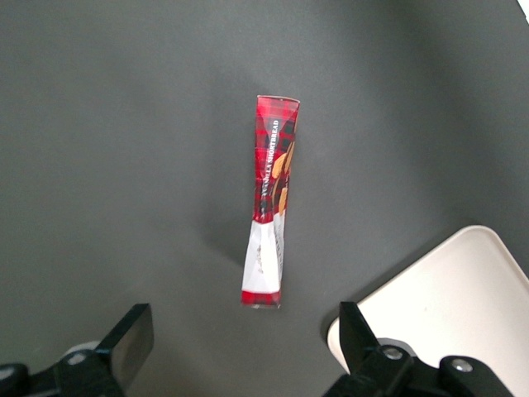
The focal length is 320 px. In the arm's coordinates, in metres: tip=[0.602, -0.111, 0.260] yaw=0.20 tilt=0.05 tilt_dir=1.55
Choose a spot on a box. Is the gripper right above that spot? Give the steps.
Box: at (271, 199)
Going straight down, the gripper lands at: (252, 237)
Offset right in the picture ≈ 0.020 m
Offset up in the picture ≈ 0.037 m
Picture right, in the arm's axes = (cos(yaw), sin(yaw)) = (cos(0.20), sin(0.20)) = (0.980, 0.199)
Picture up, in the arm's axes = (-sin(yaw), cos(yaw)) = (-0.199, 0.980)
Move = offset right × picture right + offset up × picture up = 0.020 × (0.980, 0.199) + 0.037 × (-0.199, 0.980) = (0.012, 0.040) m
Goal = tip + move = (0.602, -0.111) + (0.012, 0.040) = (0.614, -0.071) m
Distance to move = √(0.012² + 0.040²) = 0.042 m
Lined up (within 0.02 m)? 0.042 ≥ 0.02, so no
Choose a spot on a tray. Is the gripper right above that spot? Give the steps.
Tray: at (463, 298)
Going straight down, the gripper lands at: (252, 237)
Offset right in the picture ≈ 0.281 m
Offset up in the picture ≈ -0.114 m
Picture right, in the arm's axes = (cos(yaw), sin(yaw)) = (cos(0.20), sin(0.20)) = (0.980, 0.199)
Picture up, in the arm's axes = (-sin(yaw), cos(yaw)) = (-0.199, 0.980)
Move = offset right × picture right + offset up × picture up = 0.281 × (0.980, 0.199) + (-0.114) × (-0.199, 0.980) = (0.298, -0.056) m
Goal = tip + move = (0.602, -0.111) + (0.298, -0.056) = (0.900, -0.167) m
Distance to move = √(0.298² + (-0.056)²) = 0.303 m
Lined up (within 0.02 m)? 0.303 ≥ 0.02, so no
